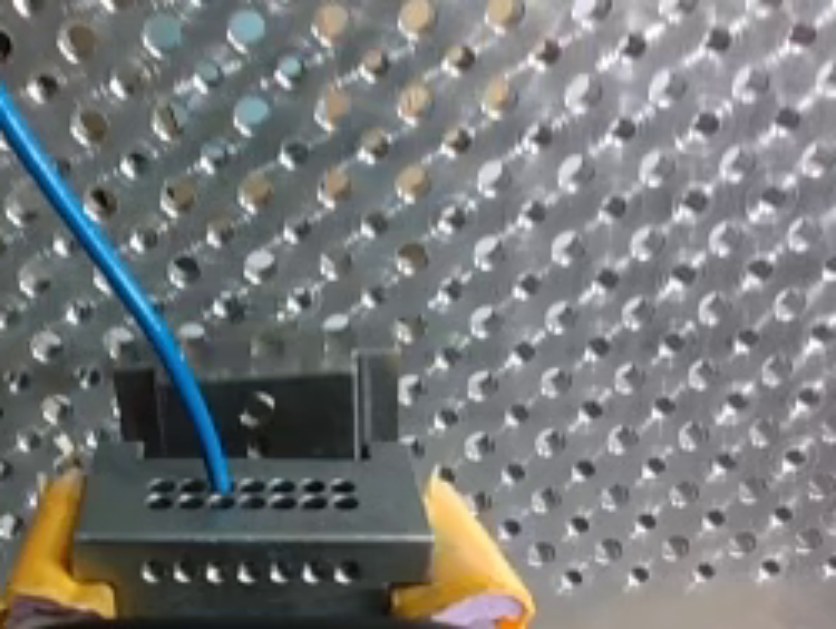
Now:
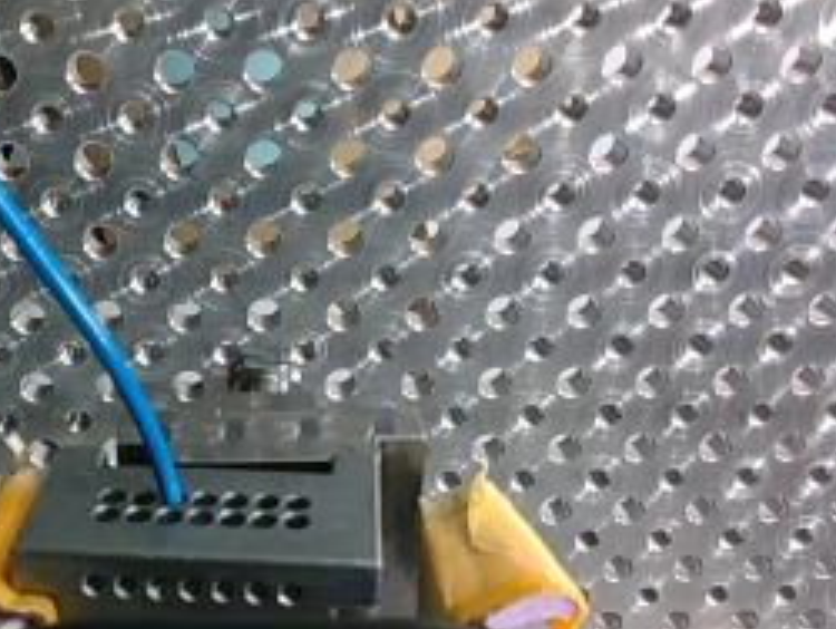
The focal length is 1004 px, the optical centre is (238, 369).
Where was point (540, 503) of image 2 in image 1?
[535, 436]
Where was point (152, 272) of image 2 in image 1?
[151, 231]
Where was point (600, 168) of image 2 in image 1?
[576, 109]
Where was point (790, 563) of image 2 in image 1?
[784, 485]
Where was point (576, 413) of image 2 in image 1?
[566, 347]
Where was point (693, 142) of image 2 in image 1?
[666, 78]
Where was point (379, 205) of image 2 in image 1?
[365, 155]
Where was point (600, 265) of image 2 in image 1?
[581, 203]
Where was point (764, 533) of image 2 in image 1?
[756, 456]
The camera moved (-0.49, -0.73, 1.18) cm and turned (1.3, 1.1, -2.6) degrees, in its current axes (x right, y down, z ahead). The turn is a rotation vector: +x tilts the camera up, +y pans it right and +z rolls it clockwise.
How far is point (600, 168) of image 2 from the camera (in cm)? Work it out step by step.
In image 1: (576, 109)
Lens distortion: small
Without the rotation = (576, 109) rotated by (-1.3, -1.1, 2.6) degrees = (564, 150)
Parallax in x = 564 - 600 = -36 px
Pixels from centre = 564 - 238 = 326 px
Depth = (focal length × move right - pixels from centre × move ahead) / parallax = (1004 × (-0.49) - 326 × 1.18) / (-36) = (-491.96 - 384.68) / (-36) = -876.64 / (-36) = 24.4 cm
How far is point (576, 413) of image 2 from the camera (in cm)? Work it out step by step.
In image 1: (566, 347)
Lens distortion: small
Without the rotation = (566, 347) rotated by (-1.3, -1.1, 2.6) degrees = (545, 384)
Parallax in x = 545 - 576 = -31 px
Pixels from centre = 545 - 238 = 307 px
Depth = (focal length × move right - pixels from centre × move ahead) / parallax = (1004 × (-0.49) - 307 × 1.18) / (-31) = (-491.96 - 362.26) / (-31) = -854.22 / (-31) = 27.6 cm
